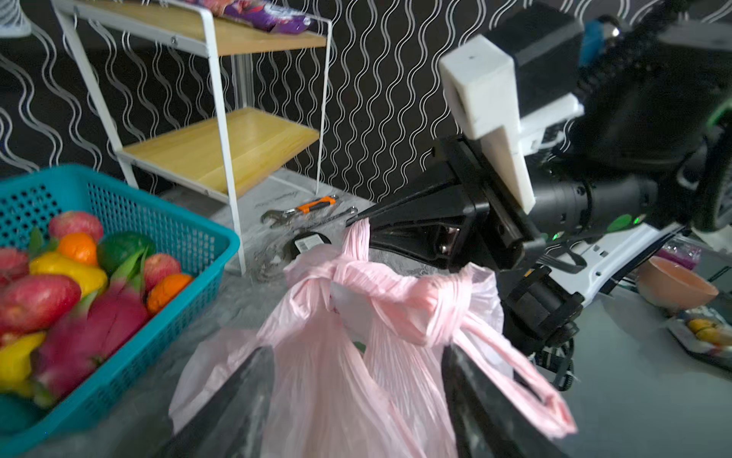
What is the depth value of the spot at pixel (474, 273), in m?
0.135 m

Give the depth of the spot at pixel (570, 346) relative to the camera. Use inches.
17.0 in

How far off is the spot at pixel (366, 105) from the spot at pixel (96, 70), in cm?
50.7 cm

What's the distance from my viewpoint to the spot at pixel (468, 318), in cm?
11.6 cm

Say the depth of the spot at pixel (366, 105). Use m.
0.636 m

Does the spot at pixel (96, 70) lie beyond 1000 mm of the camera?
nope

